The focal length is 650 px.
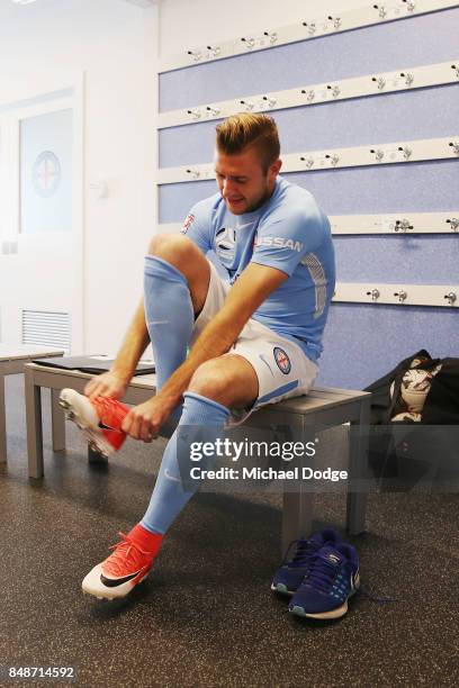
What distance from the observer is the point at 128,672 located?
1.10m

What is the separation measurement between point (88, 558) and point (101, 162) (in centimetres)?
291

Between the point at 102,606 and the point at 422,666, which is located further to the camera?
the point at 102,606

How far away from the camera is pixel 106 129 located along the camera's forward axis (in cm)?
389

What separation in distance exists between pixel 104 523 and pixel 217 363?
70 cm

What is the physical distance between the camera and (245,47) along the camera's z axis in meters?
3.13

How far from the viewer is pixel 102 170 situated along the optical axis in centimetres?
393

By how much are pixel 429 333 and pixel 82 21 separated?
2875 millimetres

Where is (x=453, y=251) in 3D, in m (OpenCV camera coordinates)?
(0.89, -0.37, 2.57)

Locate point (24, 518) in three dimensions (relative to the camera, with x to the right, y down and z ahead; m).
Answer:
(-0.57, 0.49, 1.81)

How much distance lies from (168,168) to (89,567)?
2.49 meters

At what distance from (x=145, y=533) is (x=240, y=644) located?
1.02 feet

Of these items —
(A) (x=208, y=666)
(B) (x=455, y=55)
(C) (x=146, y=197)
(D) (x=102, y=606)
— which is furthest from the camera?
(C) (x=146, y=197)

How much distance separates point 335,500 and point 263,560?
19.9 inches

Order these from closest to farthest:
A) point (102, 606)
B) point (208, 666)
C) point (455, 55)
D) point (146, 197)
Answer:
point (208, 666) < point (102, 606) < point (455, 55) < point (146, 197)

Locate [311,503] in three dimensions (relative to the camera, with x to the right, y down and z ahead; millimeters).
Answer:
(187, 364, 1491)

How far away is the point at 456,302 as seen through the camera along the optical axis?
8.41ft

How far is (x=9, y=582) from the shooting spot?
4.68 feet

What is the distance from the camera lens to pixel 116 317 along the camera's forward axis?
391cm

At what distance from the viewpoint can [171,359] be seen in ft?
4.87

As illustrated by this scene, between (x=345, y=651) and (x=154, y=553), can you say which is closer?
(x=345, y=651)

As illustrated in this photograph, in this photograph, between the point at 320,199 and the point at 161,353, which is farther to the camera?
the point at 320,199

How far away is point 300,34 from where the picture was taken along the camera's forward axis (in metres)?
2.93
